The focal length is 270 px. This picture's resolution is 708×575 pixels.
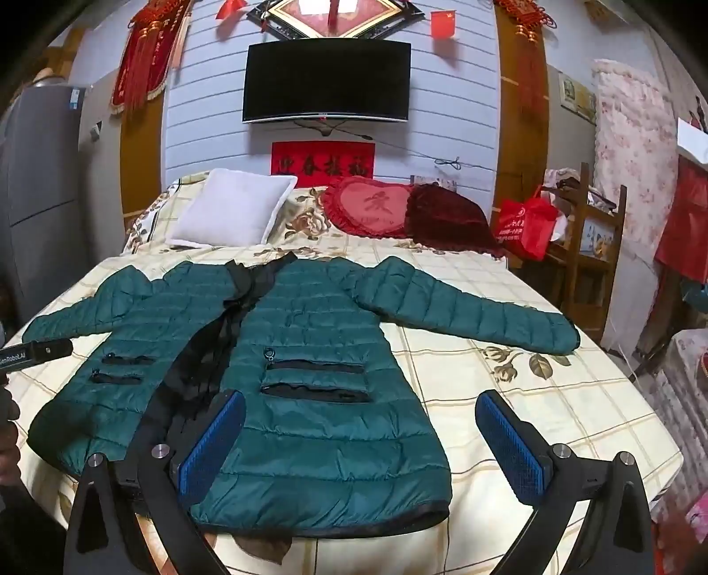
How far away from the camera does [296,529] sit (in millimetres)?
143

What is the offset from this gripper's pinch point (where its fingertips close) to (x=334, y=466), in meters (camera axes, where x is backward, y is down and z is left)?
(-0.059, 0.083, 0.017)

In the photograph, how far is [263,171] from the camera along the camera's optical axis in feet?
3.803

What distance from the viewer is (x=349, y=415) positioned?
24.2cm

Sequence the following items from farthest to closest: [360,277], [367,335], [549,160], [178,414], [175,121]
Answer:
[549,160]
[175,121]
[360,277]
[367,335]
[178,414]

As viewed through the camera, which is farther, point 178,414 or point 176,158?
point 176,158

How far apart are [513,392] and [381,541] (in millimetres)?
250

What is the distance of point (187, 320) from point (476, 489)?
44.0cm

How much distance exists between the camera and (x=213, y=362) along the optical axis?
29.6 cm

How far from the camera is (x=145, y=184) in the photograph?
1.056 m

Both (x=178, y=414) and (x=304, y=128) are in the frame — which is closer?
(x=178, y=414)

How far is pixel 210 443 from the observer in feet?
0.233

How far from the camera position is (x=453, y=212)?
1200 mm

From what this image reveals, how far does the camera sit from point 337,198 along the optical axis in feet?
3.817

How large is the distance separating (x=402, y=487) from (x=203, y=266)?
0.607 metres

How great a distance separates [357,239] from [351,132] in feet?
1.840

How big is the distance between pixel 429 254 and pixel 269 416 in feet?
2.407

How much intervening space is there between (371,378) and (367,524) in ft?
0.543

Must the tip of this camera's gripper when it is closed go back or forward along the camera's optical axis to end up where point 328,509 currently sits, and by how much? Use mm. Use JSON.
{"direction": "forward", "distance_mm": 25}

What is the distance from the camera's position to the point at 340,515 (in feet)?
0.496

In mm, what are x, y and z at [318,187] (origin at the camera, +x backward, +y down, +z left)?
(-1199, -595, 172)

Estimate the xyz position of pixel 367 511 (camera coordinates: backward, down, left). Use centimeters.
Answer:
(-15.5, 13.9, -0.9)

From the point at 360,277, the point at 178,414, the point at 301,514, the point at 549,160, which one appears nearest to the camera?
the point at 301,514

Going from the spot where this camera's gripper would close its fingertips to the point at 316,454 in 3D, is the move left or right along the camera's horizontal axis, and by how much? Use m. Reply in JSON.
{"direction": "left", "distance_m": 0.032}

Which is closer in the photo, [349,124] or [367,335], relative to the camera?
[367,335]

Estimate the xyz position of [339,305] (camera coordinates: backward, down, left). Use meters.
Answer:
(-0.445, -0.011, 0.025)

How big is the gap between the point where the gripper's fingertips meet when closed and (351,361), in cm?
19.0
